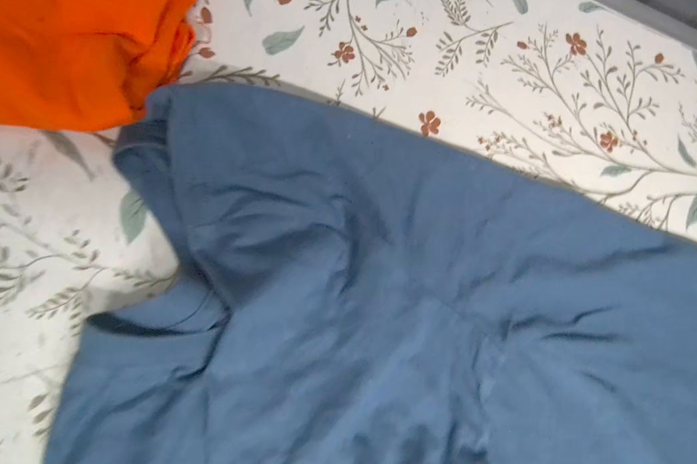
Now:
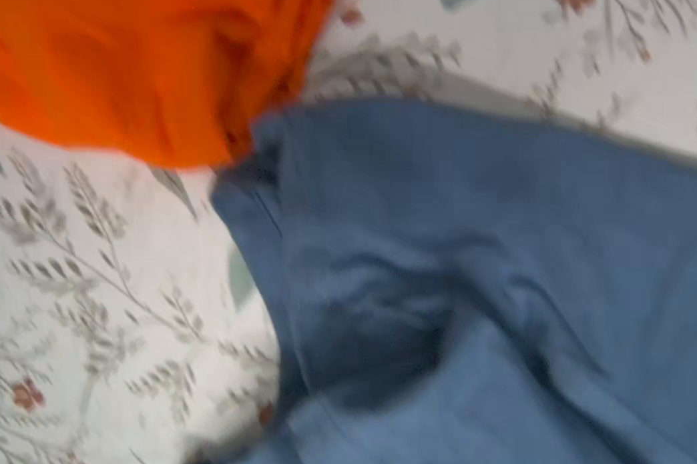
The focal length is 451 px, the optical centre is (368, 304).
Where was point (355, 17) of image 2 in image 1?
[209, 53]
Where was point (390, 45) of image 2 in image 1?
[234, 71]
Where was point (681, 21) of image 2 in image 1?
[401, 71]
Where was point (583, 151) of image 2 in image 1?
[359, 137]
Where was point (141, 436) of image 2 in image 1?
[40, 352]
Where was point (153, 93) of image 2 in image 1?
[66, 78]
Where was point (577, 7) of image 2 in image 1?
[346, 60]
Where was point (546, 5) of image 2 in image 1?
[328, 57]
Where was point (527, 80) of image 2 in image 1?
[322, 97]
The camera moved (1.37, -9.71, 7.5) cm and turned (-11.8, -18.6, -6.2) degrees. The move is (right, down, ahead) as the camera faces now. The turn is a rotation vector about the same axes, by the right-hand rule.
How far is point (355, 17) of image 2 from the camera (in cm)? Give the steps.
Same point in image 1: (209, 53)
Lens distortion: small, but non-square pixels can throw off triangulation
Estimated depth ≈ 17.8 cm
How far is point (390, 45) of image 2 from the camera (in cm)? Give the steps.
Same point in image 1: (234, 71)
Lens distortion: small, but non-square pixels can throw off triangulation
Estimated depth ≈ 17.8 cm
